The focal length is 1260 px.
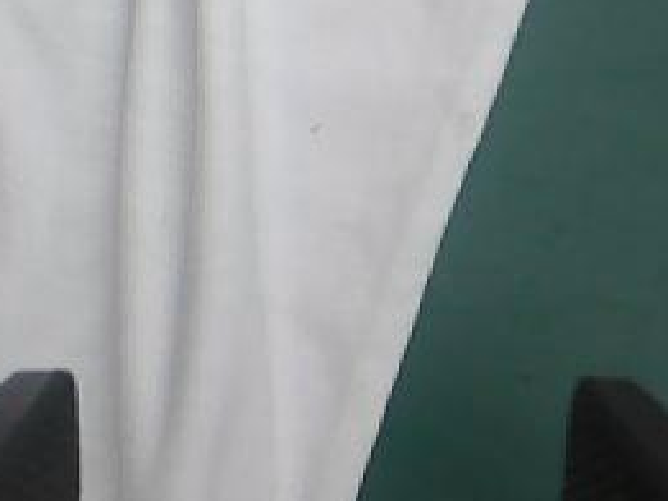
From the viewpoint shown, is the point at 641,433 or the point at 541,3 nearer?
the point at 641,433

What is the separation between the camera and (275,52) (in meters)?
0.330

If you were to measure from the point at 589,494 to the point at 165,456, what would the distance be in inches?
8.58

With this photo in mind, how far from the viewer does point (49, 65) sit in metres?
0.335

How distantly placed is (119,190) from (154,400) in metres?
0.055

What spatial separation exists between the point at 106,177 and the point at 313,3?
0.235 ft

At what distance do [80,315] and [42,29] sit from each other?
7.8 centimetres

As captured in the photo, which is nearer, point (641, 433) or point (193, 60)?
point (641, 433)

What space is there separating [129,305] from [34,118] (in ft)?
0.187

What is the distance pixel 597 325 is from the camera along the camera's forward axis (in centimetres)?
32.1

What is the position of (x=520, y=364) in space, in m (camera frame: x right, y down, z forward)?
(0.047, 0.028, 0.321)

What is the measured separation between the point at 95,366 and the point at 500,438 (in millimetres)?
104

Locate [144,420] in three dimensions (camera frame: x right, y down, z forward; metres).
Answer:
(-0.047, 0.042, 0.321)

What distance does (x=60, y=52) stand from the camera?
0.336 m

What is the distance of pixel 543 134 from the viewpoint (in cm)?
32.7

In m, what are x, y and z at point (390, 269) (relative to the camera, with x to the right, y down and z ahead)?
(0.014, 0.005, 0.321)

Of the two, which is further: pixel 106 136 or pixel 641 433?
pixel 106 136

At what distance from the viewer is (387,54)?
12.92 inches

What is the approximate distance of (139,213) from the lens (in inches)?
12.82

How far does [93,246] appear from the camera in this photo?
1.082ft

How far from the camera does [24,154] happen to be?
33.3 centimetres
